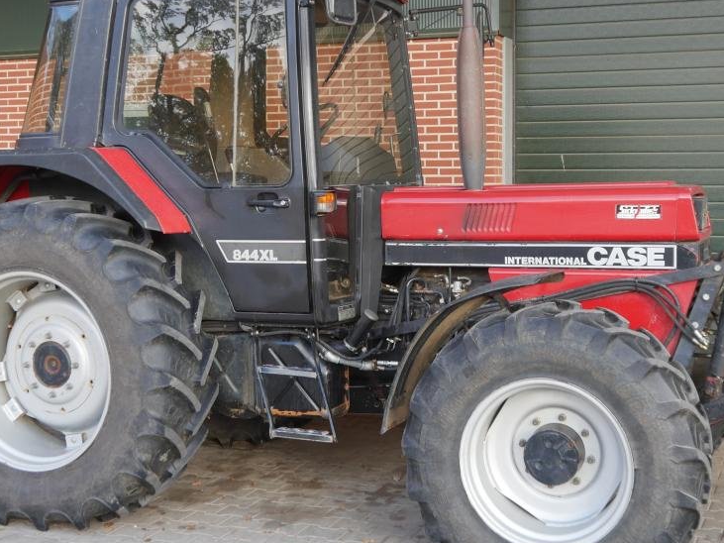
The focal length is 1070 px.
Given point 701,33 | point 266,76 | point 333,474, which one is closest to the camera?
point 266,76

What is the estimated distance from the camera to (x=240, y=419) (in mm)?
6041

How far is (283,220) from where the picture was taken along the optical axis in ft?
15.3

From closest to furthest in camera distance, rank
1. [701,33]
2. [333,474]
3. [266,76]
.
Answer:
[266,76] → [333,474] → [701,33]

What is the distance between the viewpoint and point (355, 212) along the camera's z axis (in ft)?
15.8

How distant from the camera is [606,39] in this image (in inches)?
315

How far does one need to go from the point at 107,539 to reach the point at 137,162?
5.49 feet

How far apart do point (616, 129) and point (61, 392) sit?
4.76 metres

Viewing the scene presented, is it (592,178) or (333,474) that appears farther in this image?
(592,178)

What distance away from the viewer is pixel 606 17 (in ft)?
26.2

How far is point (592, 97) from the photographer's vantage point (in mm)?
8085

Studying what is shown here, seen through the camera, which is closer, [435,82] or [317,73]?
[317,73]

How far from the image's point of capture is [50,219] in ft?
15.6

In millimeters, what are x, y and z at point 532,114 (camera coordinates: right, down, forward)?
(1334, -1230, 8249)

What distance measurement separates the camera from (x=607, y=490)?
407 centimetres

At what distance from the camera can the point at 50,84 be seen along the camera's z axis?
5.13m

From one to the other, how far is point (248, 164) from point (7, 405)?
1.64m

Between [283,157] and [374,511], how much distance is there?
175cm

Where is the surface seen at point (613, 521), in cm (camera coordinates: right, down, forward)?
(93, 92, 392)

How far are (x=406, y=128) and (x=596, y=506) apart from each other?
2.23 metres

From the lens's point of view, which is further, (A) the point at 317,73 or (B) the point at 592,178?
(B) the point at 592,178

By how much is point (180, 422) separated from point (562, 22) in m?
4.91

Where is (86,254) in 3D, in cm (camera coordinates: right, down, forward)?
(-118, -8, 466)
